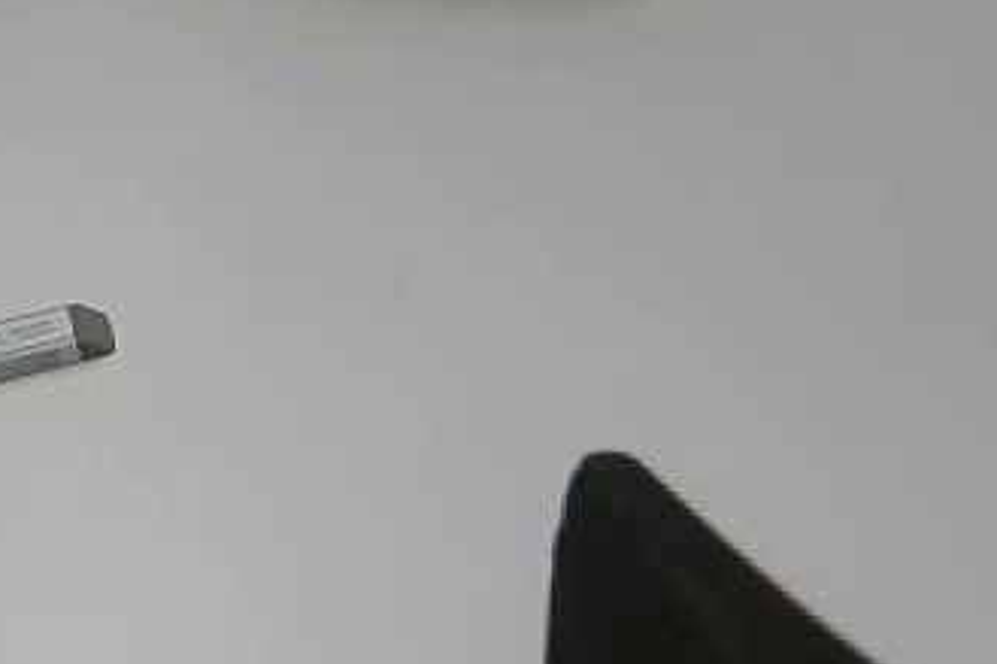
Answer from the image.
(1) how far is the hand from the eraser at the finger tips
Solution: roughly 12.5 inches
